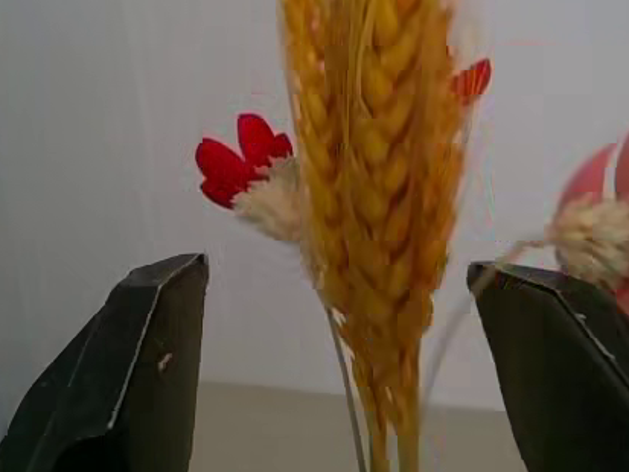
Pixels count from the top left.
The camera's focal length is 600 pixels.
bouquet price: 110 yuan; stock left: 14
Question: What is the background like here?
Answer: It is a plain, pale grey-white wall.

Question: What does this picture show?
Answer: Golden ears of wheat stand between two dark gripper fingers, with red flowers on either side and a pale wall behind.

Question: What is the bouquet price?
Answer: 110 yuan

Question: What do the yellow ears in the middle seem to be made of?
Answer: They look like dried wheat.

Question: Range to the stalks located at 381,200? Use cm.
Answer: 11 cm

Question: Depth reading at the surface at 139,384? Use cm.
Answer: 7 cm

